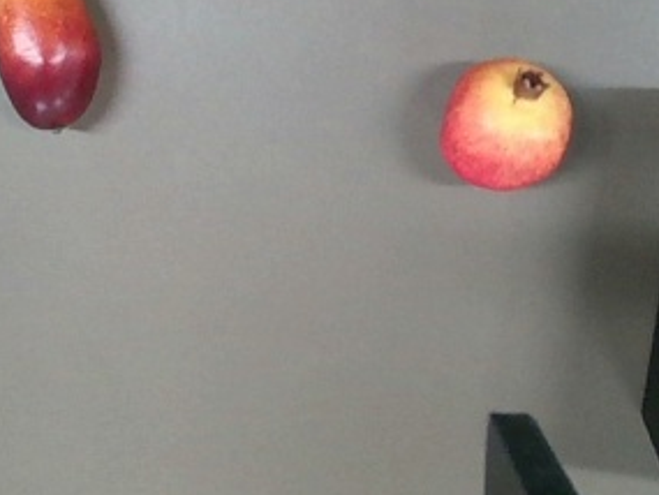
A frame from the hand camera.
<question>To slide the apple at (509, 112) toward the centre of the photo, which side of it should I push, left or right?</question>
<answer>right</answer>
<question>One statement says the apple is right of the image centre; another says it is left. Which should be rejected, the second or the first?</question>
<answer>the second</answer>
